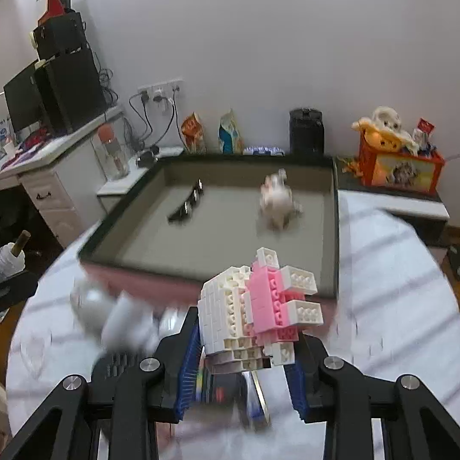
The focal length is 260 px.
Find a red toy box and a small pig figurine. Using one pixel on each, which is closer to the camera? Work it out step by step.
Red toy box: pixel (398, 166), depth ≈ 81.2 cm
Small pig figurine: pixel (276, 200), depth ≈ 31.3 cm
Compare the depths: 31.3 < 81.2
Answer: small pig figurine
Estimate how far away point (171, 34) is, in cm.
82.7
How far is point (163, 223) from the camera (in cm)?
37.0
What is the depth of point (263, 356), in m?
0.091
